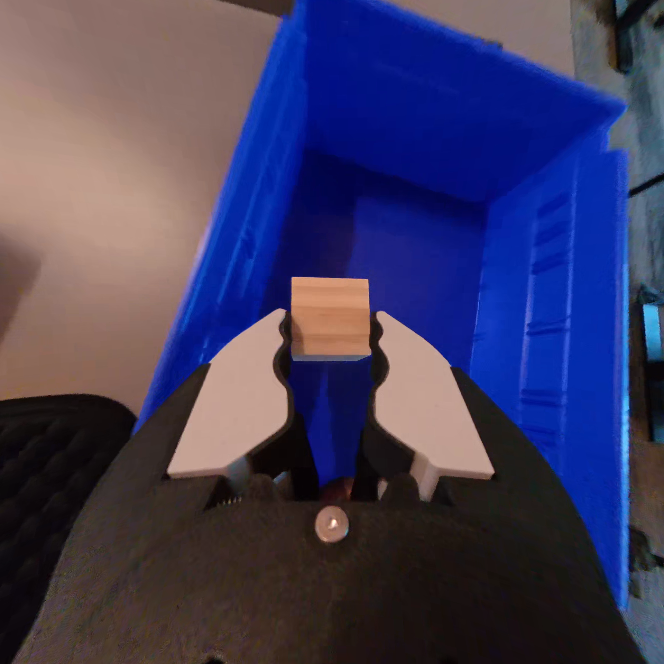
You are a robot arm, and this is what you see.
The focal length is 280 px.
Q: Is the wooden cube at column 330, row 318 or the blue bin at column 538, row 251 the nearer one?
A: wooden cube
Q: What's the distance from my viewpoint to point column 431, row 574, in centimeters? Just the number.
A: 4.4
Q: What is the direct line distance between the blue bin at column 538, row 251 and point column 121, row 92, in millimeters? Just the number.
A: 352
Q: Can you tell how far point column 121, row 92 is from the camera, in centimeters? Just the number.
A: 22.7
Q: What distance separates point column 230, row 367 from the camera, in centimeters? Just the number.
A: 9.1
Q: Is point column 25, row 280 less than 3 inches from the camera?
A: no
